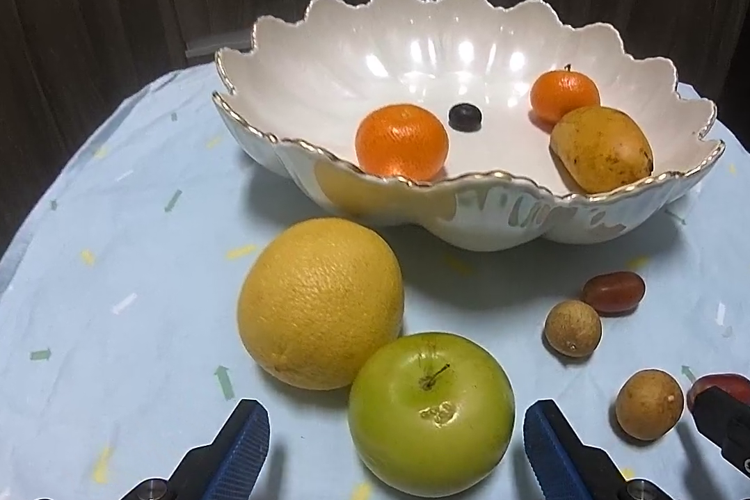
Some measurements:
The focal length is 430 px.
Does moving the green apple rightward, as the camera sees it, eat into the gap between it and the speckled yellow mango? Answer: yes
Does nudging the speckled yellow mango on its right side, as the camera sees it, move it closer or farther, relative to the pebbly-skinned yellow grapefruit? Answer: closer
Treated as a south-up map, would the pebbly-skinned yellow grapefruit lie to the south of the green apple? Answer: yes
